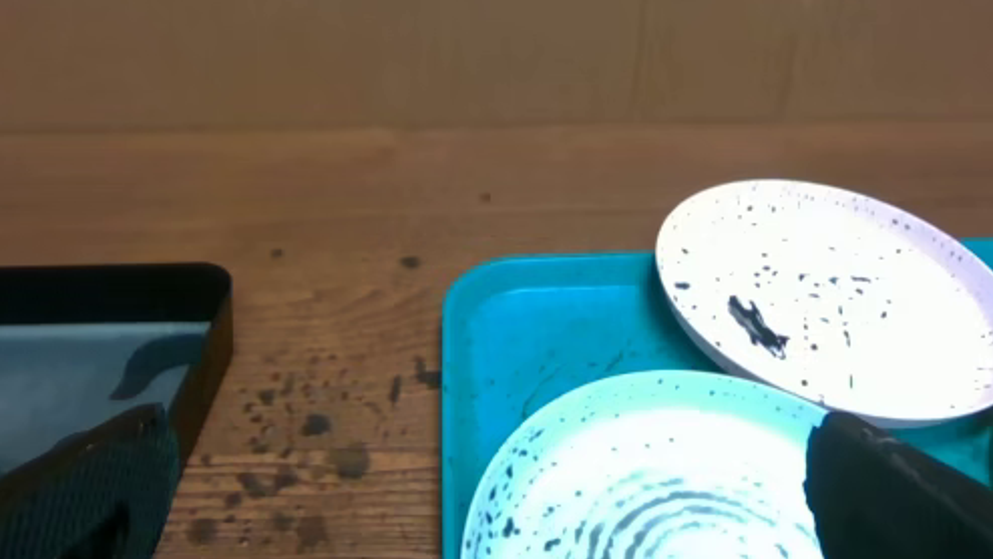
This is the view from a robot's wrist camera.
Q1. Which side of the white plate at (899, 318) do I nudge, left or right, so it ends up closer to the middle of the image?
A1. right

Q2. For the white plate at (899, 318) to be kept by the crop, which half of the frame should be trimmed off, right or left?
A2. left

